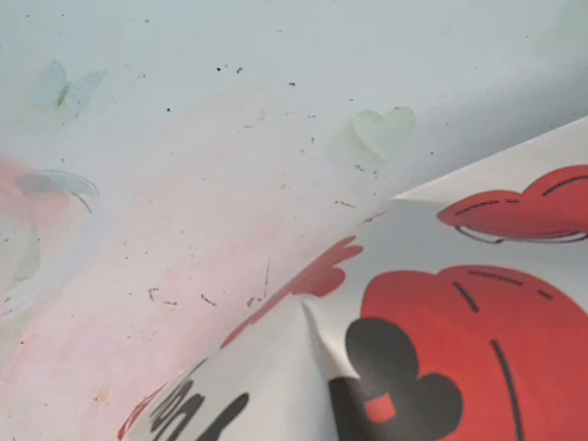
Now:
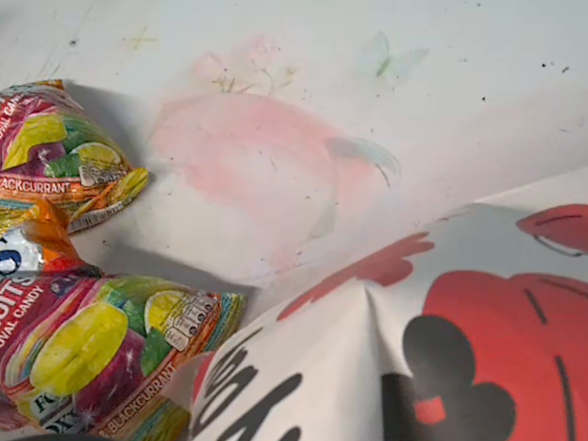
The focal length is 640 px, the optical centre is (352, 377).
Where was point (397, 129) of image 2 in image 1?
[89, 155]
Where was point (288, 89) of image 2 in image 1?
out of view
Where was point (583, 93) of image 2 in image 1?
[258, 89]
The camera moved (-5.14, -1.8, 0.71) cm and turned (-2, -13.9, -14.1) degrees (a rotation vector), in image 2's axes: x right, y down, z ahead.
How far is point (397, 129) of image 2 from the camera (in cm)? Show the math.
Same point in image 1: (89, 155)
Lens distortion: small, but non-square pixels can throw off triangulation
Estimated depth ≈ 37.0 cm
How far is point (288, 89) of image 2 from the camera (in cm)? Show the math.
Same point in image 1: out of view, so can't triangulate
Estimated depth ≈ 40.2 cm
